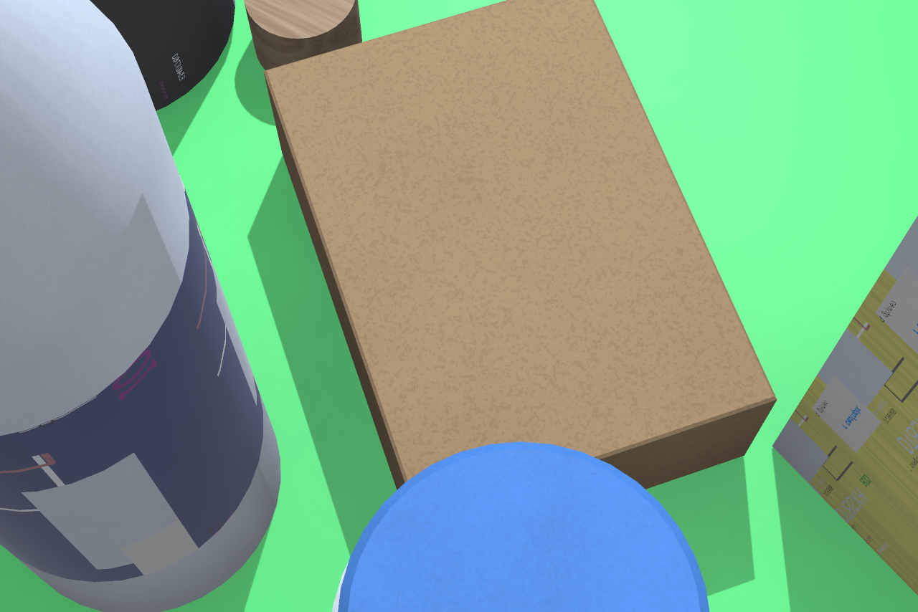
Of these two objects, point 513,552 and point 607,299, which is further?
point 607,299

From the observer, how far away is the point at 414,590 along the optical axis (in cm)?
26.5

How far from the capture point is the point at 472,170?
15.45 inches

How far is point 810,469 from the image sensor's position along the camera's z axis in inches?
15.73

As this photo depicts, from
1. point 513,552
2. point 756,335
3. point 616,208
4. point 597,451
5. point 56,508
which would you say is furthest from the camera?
point 756,335

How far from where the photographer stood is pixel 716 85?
459 mm

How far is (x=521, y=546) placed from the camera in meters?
0.268

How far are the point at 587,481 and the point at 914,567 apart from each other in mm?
151

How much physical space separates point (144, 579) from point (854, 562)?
0.188m

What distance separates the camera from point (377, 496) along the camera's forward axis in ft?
1.334

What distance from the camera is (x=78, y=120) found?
22.1cm

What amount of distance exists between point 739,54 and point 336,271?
0.162 metres

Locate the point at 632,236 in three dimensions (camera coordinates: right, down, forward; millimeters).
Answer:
(45, -18, 385)

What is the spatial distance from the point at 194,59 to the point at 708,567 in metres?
0.211

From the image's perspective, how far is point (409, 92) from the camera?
402mm

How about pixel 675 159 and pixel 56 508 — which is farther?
pixel 675 159

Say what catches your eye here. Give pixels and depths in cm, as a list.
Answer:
- box (515,246): 38.3 cm

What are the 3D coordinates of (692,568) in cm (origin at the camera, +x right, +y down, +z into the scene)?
(4.2, 4.8, 26.7)
